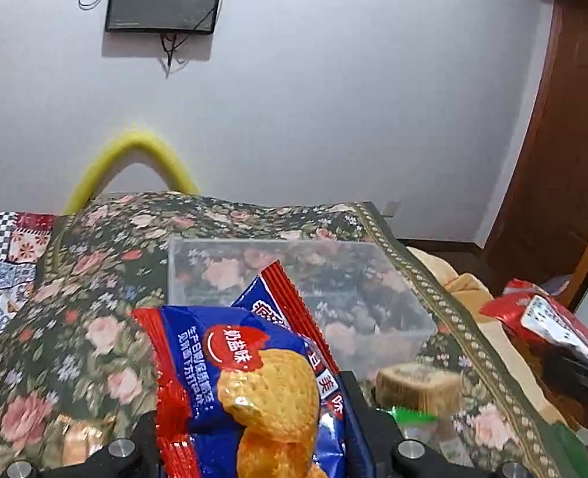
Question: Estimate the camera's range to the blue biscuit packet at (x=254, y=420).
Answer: I'd estimate 68 millimeters.

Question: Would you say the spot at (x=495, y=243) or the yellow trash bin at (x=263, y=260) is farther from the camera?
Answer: I don't see any yellow trash bin in this image.

